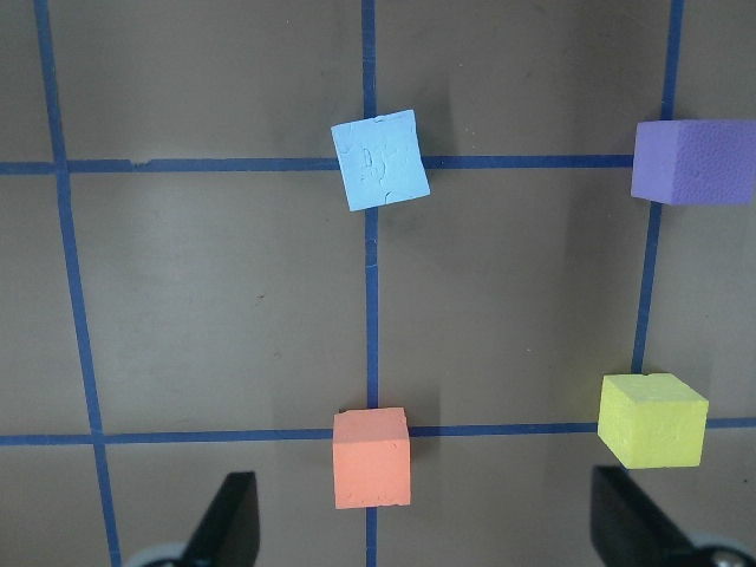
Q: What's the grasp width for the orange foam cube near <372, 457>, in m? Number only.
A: 0.06
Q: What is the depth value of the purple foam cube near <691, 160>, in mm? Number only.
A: 390
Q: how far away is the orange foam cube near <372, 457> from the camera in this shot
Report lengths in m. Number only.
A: 0.43
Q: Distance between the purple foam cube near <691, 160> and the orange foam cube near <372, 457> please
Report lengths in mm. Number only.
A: 326
